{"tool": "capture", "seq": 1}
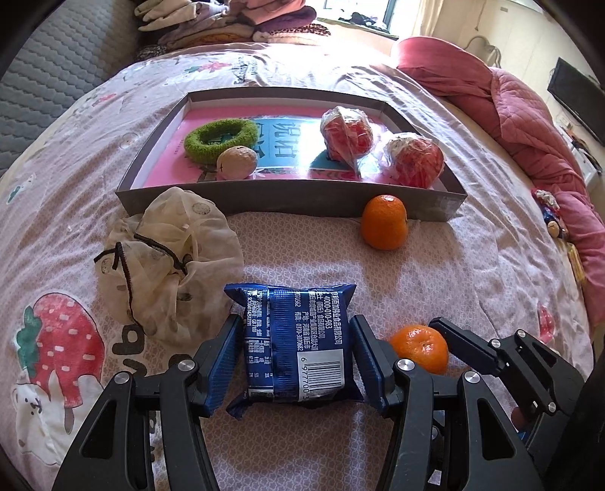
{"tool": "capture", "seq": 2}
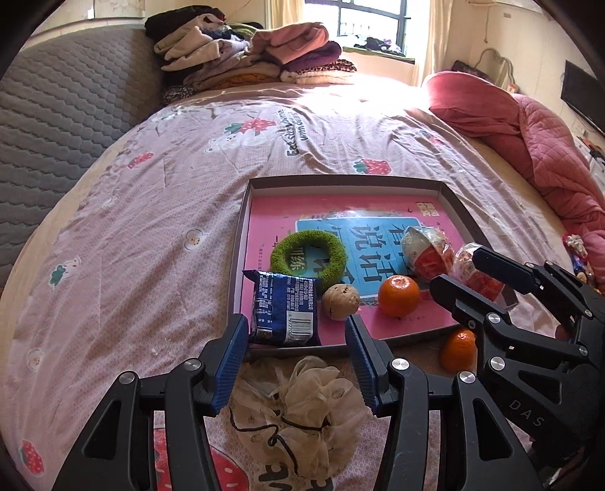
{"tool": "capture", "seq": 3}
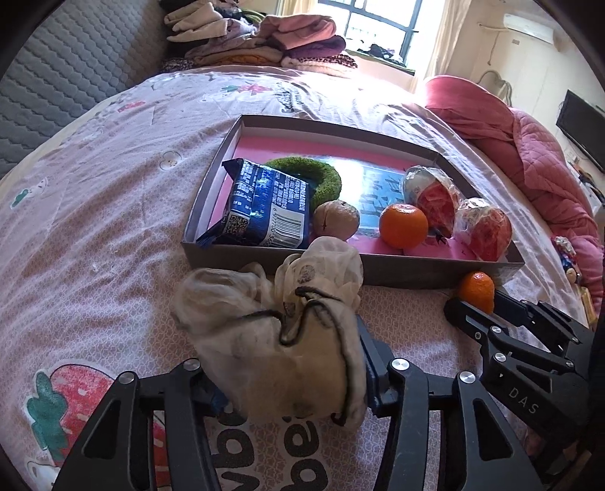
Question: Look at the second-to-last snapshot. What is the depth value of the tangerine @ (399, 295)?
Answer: 186 mm

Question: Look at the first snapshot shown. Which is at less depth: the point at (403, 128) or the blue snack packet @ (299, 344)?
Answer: the blue snack packet @ (299, 344)

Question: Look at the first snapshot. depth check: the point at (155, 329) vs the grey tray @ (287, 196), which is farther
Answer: the grey tray @ (287, 196)

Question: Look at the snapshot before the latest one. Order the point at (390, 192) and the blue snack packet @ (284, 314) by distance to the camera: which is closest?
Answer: the blue snack packet @ (284, 314)

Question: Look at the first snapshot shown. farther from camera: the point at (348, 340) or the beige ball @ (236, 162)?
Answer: the beige ball @ (236, 162)

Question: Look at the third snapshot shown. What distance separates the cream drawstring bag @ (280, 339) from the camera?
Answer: 73 mm

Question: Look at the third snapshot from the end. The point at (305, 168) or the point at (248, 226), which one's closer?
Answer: the point at (248, 226)

